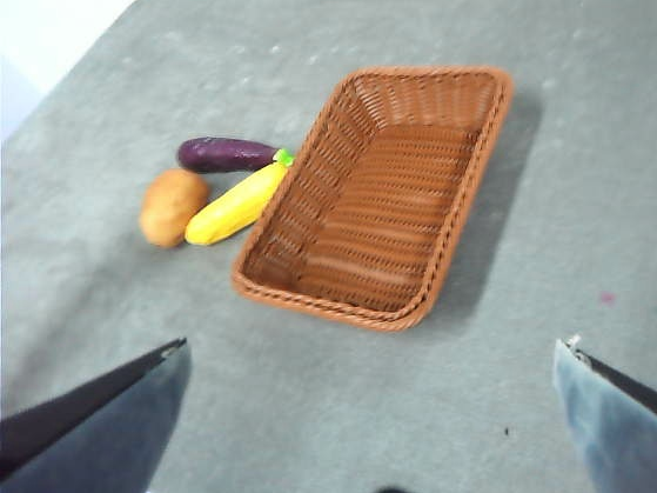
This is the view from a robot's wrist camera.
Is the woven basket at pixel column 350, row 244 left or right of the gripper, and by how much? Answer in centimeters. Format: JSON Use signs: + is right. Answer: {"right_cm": -3.3}
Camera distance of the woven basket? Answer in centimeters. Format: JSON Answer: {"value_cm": 51.4}
